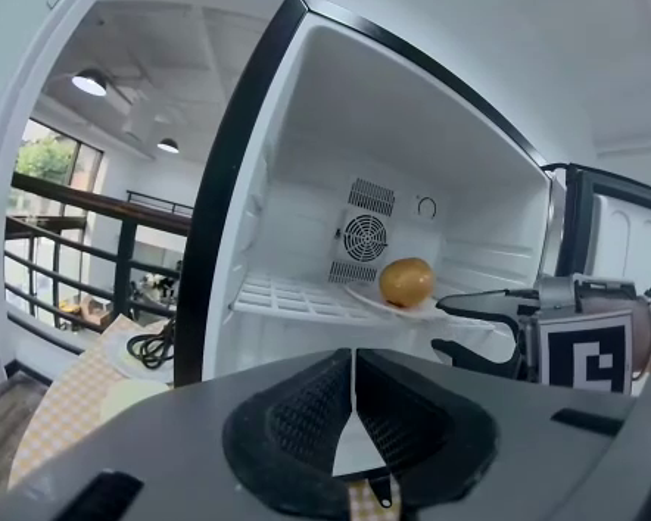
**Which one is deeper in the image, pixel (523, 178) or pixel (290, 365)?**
pixel (523, 178)

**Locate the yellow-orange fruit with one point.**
(405, 281)

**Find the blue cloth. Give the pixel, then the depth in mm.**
no blue cloth in this image

